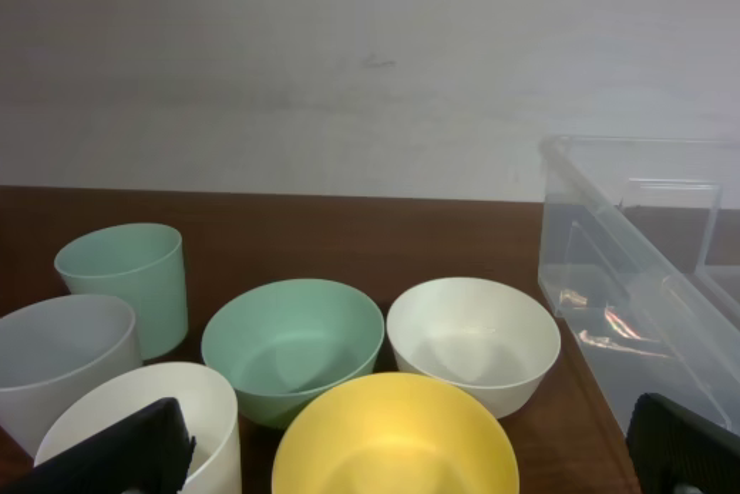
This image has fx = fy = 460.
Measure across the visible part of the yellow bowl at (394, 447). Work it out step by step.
Real size: about 11.7 cm
Opposite edges: (282, 442), (508, 442)
Apparent size = 508 - 282 = 226 px
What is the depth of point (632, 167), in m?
0.425
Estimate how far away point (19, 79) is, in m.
0.547
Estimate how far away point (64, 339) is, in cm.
27.6
